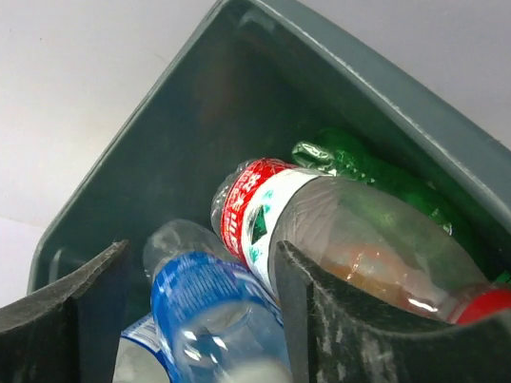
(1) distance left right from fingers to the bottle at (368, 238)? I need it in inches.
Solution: Roughly 2.5 inches right for the bottle at (368, 238).
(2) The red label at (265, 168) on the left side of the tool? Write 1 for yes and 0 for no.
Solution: 0
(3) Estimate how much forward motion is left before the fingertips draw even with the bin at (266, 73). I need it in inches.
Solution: I'd say 5.5 inches.
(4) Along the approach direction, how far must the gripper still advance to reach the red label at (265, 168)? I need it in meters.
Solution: About 0.069 meters.
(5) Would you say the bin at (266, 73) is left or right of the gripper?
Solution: That's right.
